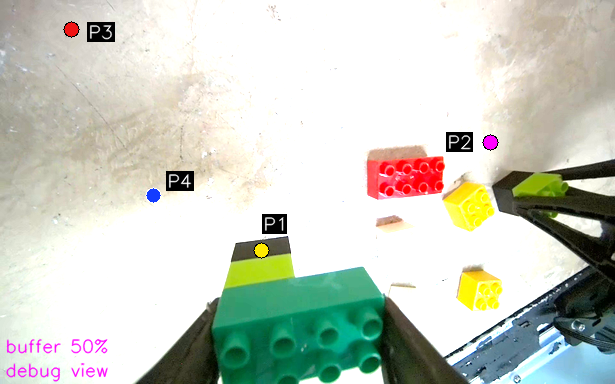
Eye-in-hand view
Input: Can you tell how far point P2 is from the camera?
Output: 0.221 metres.
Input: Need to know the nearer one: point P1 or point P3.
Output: Point P1.
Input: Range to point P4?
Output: 0.167 metres.
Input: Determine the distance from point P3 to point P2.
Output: 0.358 metres.
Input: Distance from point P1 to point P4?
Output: 0.108 metres.
